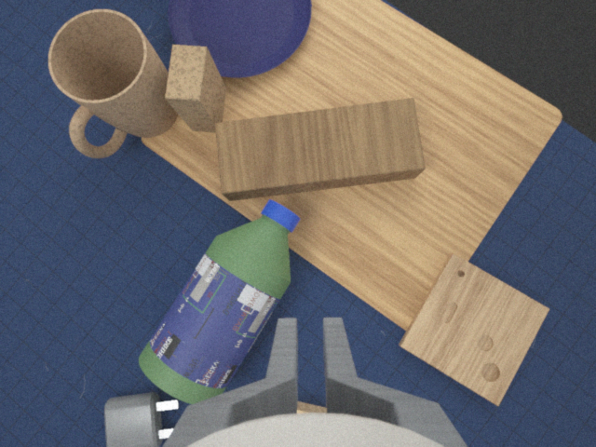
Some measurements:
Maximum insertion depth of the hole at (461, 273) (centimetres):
0.5
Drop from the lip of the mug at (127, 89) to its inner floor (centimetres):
8.8
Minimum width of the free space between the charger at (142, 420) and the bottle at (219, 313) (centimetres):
2.7
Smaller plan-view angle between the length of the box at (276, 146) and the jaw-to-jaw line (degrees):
6
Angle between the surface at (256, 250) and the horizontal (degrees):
36
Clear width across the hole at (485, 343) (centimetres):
1.3
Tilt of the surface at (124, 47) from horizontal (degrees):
87
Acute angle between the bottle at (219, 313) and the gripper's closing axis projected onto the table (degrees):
57
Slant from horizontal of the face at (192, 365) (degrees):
14
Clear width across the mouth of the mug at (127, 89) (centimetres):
6.8
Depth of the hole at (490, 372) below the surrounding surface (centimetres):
0.5
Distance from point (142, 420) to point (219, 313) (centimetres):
12.9
